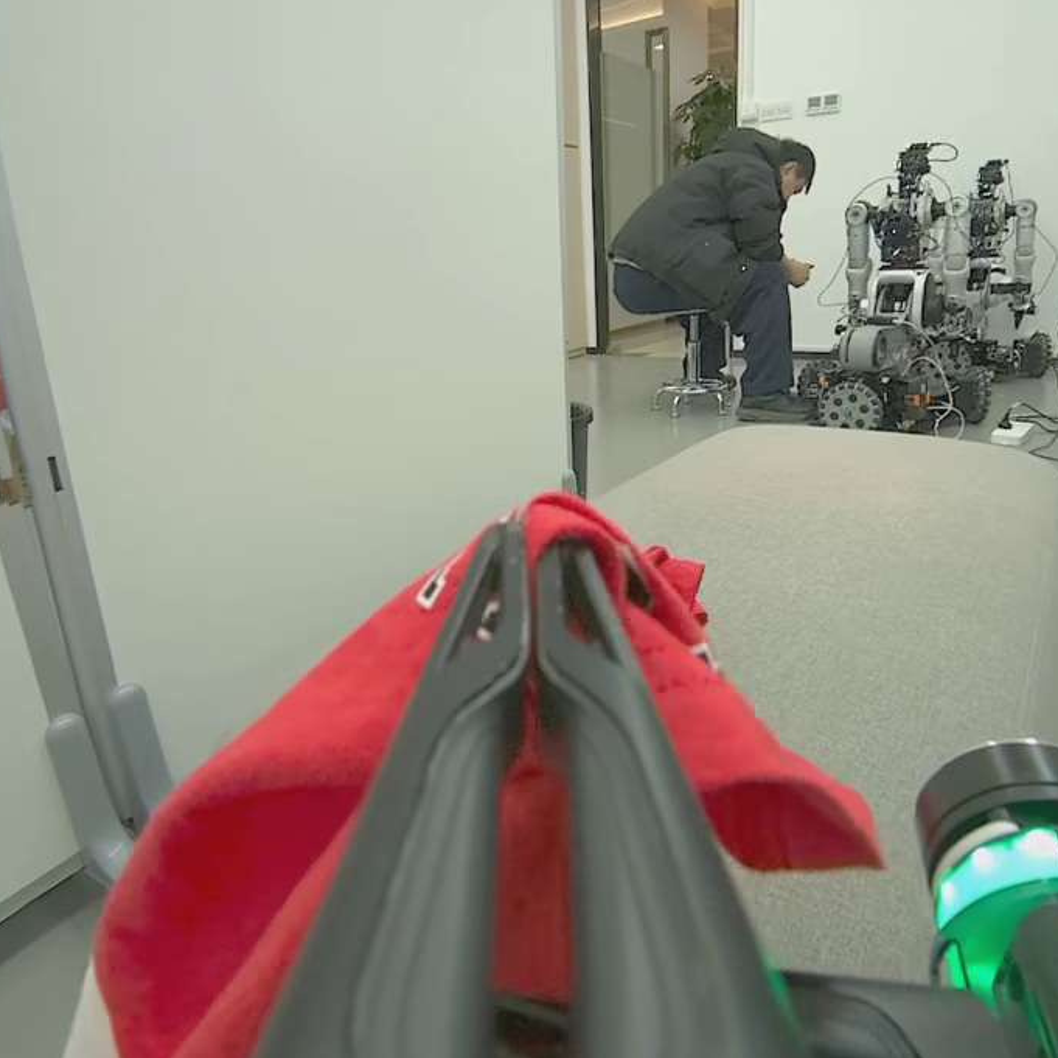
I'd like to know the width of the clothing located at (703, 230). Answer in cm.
roughly 61 cm
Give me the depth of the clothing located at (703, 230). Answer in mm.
That's 2666 mm.
